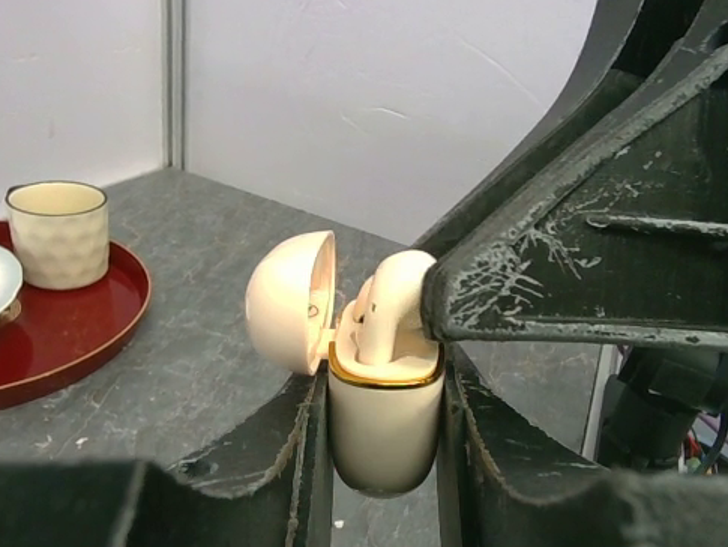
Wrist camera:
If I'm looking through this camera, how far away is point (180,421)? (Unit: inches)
18.8 in
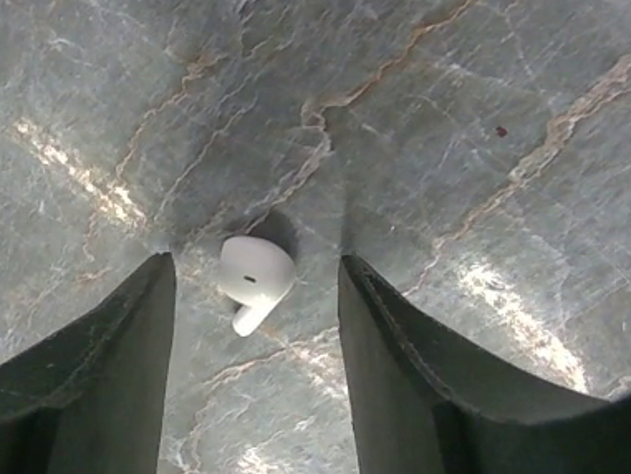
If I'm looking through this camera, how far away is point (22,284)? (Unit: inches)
6.5 in
